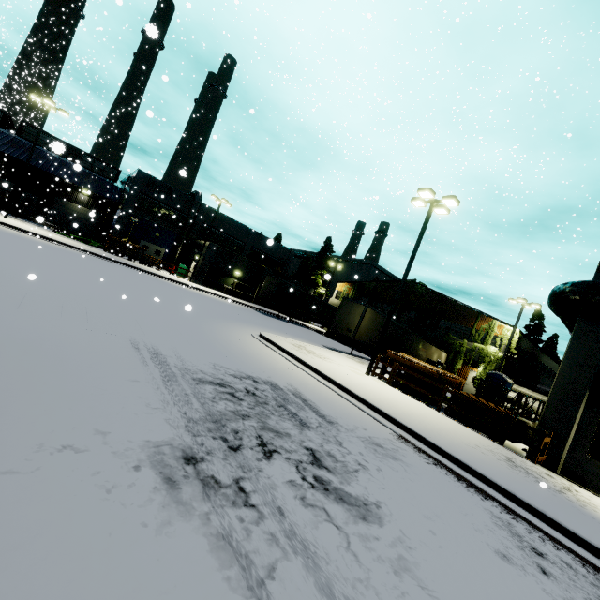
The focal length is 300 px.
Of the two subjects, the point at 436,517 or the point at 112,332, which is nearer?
the point at 436,517

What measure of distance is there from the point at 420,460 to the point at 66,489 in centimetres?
707

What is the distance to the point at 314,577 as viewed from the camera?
2973mm

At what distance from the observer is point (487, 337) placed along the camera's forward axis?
29.3 metres

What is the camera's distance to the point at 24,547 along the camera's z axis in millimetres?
2258

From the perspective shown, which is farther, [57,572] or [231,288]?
[231,288]

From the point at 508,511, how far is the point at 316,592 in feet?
18.9

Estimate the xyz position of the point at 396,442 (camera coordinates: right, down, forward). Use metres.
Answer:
(2.54, 3.75, 7.92)

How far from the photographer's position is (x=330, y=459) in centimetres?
552

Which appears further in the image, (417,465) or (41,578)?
(417,465)

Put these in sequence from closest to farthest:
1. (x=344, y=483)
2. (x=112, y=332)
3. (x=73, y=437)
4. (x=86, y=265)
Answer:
(x=73, y=437) → (x=344, y=483) → (x=112, y=332) → (x=86, y=265)

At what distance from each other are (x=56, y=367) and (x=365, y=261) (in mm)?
61489

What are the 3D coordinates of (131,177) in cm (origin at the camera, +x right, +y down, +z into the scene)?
(-2210, -1607, 3941)

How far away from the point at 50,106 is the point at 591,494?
38.9 m

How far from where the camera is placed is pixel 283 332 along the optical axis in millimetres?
22672

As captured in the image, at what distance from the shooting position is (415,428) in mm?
8773

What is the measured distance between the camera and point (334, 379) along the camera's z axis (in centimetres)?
1133

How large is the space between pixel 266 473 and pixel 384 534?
176 centimetres

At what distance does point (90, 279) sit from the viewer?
13.8 metres

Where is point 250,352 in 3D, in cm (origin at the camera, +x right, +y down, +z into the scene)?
(-194, 205, 1181)

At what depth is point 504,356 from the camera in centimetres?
2709

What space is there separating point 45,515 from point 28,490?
13.4 inches

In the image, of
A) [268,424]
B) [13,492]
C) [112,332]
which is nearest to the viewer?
[13,492]
